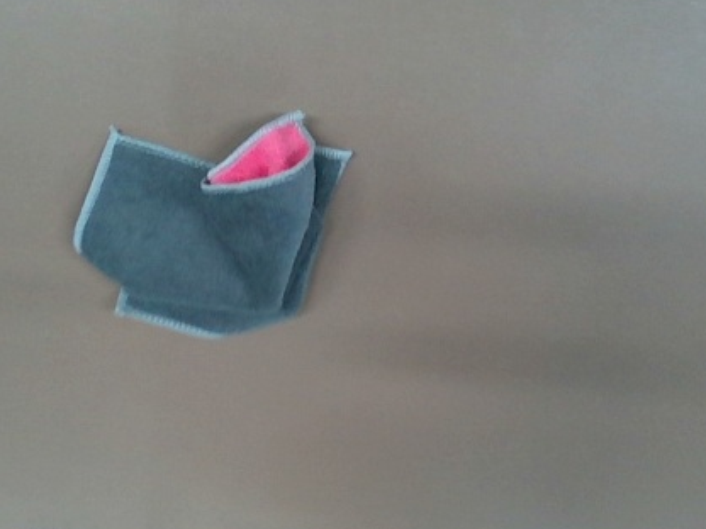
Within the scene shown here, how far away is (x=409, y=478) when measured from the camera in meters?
0.525

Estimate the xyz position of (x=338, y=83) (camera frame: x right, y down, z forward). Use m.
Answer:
(-0.010, -0.114, 0.427)

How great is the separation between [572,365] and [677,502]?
0.167 meters

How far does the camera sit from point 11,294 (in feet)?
1.488

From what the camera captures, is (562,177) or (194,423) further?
(194,423)

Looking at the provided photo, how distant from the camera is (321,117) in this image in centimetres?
43.2

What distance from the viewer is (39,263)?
44.8 centimetres

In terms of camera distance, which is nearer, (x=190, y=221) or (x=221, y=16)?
(x=221, y=16)

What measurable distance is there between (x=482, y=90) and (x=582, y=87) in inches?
2.51

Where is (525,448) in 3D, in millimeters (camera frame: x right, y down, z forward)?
(136, 146, 523)

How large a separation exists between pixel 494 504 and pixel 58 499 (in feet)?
1.182

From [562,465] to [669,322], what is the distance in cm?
13.8

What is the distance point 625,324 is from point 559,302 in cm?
5.4

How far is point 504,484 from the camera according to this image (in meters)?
0.532

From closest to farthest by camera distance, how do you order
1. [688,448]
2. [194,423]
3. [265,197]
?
[265,197], [194,423], [688,448]

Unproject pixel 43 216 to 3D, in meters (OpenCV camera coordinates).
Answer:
(-0.213, -0.034, 0.438)

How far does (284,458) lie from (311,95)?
0.276 metres

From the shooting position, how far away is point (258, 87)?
0.424 metres

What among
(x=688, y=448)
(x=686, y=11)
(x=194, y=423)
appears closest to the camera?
(x=686, y=11)

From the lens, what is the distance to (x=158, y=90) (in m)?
0.420

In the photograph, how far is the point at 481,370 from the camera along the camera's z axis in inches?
19.60

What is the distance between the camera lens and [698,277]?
485 mm

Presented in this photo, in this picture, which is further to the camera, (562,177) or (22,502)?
(22,502)
